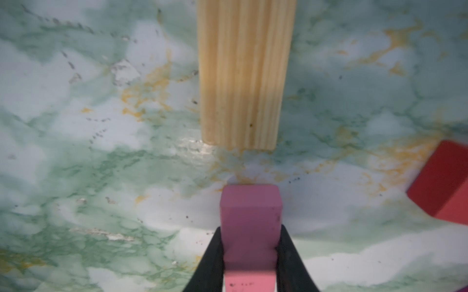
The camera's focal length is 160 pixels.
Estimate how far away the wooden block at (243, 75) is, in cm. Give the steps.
True size ≈ 2.9 cm
Endpoints: (199, 75), (285, 75)
Size in the image = 285 - 199 = 86 px
Distance from the camera = focal length * true size / size in the image = 160 * 2.9 / 86 = 5.4 cm
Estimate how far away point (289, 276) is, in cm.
6.1
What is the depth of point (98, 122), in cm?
8.0
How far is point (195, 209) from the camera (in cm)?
9.5
